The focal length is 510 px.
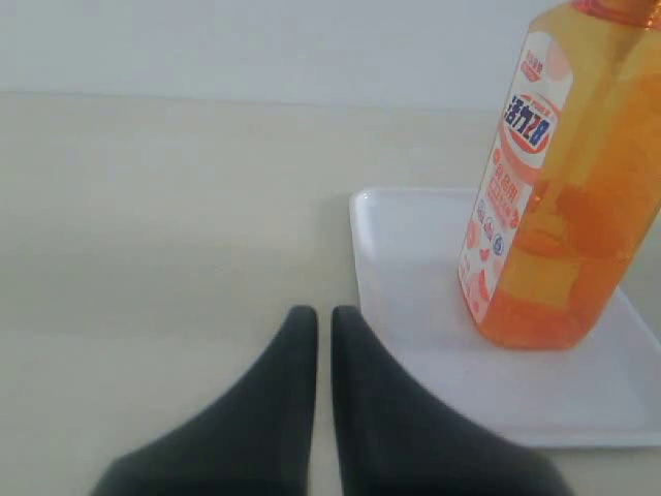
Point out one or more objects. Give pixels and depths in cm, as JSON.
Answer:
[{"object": "white tray", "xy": [413, 258], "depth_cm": 42.3}, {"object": "orange soap bottle", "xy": [562, 175], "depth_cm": 27.9}]

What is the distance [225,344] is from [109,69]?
0.47 metres

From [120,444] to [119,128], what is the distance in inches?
16.35

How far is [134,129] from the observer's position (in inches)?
23.54

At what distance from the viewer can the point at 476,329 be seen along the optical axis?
361mm

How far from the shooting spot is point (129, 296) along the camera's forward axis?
373 millimetres

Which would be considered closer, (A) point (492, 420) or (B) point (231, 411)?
(B) point (231, 411)

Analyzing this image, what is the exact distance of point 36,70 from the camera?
25.73 inches

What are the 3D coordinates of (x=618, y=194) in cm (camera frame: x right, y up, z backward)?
(15.8, 1.6, -28.0)

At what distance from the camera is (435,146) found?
59.8 centimetres

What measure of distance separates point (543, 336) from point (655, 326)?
0.10 metres

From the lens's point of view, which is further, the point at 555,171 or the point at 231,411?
the point at 555,171

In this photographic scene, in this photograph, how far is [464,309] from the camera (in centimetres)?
37.7

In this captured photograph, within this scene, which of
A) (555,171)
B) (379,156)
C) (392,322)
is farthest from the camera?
(379,156)

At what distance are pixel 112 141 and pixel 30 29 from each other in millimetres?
192

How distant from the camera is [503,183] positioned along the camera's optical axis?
322mm

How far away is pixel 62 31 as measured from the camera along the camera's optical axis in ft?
2.04

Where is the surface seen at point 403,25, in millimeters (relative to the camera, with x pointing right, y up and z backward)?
(90, 241, -617)
